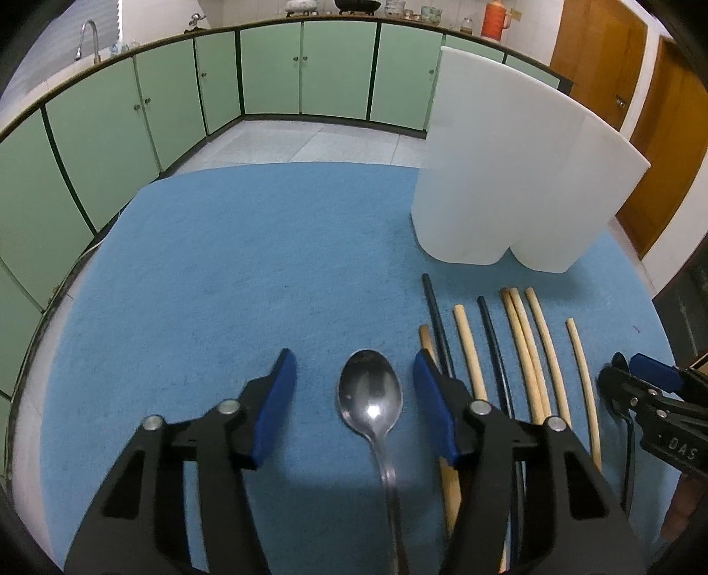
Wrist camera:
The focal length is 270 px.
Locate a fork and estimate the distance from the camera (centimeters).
The camera can't see the fork from here.
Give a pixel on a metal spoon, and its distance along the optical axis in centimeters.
371,394, 10.8 centimeters
